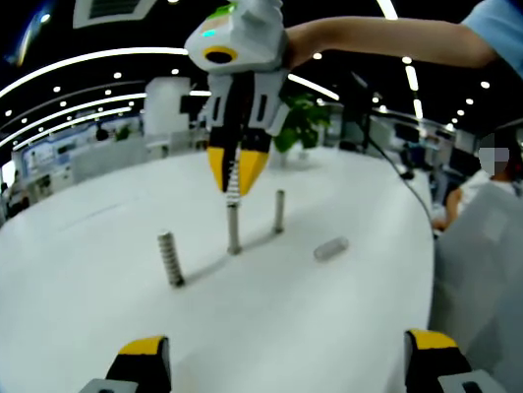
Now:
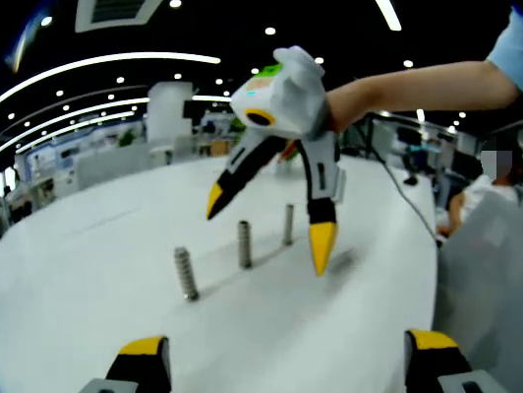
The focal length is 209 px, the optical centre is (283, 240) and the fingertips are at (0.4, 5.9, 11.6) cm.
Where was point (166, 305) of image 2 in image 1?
[152, 292]
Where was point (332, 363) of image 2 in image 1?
[325, 357]
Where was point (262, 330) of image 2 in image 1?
[250, 318]
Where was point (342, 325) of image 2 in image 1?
[336, 317]
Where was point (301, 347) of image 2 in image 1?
[291, 338]
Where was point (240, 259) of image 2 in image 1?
[229, 245]
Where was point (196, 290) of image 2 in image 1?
[181, 275]
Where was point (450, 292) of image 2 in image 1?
[447, 287]
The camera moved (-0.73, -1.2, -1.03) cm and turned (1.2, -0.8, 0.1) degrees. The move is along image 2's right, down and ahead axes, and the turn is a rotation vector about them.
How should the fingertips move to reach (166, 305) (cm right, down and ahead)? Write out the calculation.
Same point in image 1: (152, 292)
Lens distortion: too large to triangulate
Estimated depth ≈ 18.0 cm
Right of the camera ≈ -11.8 cm
Down from the camera ≈ 6.6 cm
Offset = (right, down, depth) − fingertips = (-11.8, 6.6, 18.0) − (0.4, 5.9, 11.6) = (-12.2, 0.7, 6.4) cm
Between the fingers? no
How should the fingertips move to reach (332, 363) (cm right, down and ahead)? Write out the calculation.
Same point in image 1: (325, 357)
Lens distortion: too large to triangulate
Estimated depth ≈ 14.2 cm
Right of the camera ≈ 3.9 cm
Down from the camera ≈ 9.8 cm
Offset = (right, down, depth) − fingertips = (3.9, 9.8, 14.2) − (0.4, 5.9, 11.6) = (3.5, 3.9, 2.6) cm
Between the fingers? no
